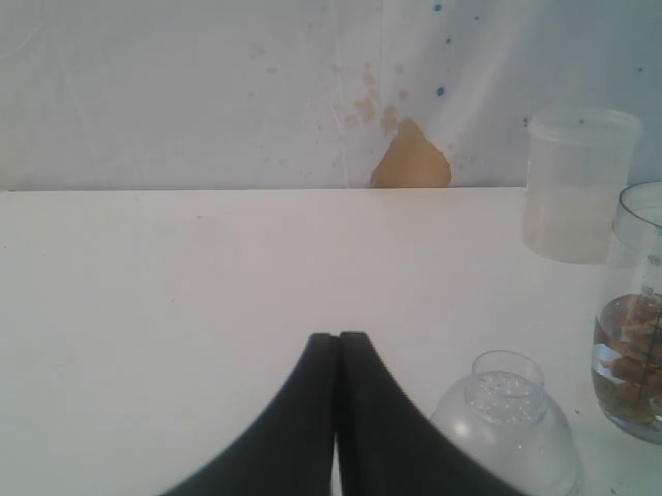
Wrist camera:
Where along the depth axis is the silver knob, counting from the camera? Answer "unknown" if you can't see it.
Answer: unknown
